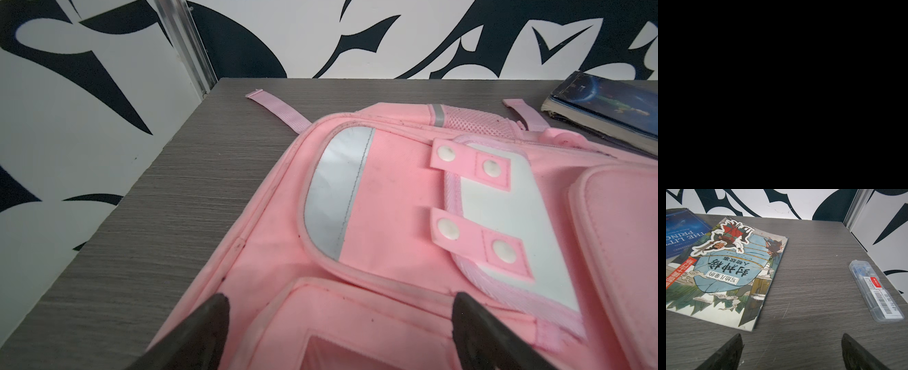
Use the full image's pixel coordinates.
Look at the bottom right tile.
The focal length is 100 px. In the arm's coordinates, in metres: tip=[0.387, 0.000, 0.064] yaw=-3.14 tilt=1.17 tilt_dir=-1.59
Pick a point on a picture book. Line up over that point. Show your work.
Picture book: at (728, 270)
Where the gripper would land: (788, 348)
Gap right in the picture ~ -0.116 m
Gap up in the picture ~ 0.116 m
Picture right, in the arm's axes = (cos(yaw), sin(yaw)) = (cos(-3.14), sin(-3.14)) = (-1.000, -0.002)
Picture up, in the arm's axes = (-sin(yaw), cos(yaw)) = (0.002, -1.000)
Move = gap right * picture right + gap up * picture up = -0.116 * (-1.000, -0.002) + 0.116 * (0.002, -1.000) = (0.116, -0.116) m
Target = tip + move = (0.387, 0.000) + (0.116, -0.116) = (0.503, -0.116) m
Length of the move = sqrt(0.116**2 + (-0.116)**2) = 0.164 m
Lined up already (within 0.02 m)? 0.164 >= 0.02, so no
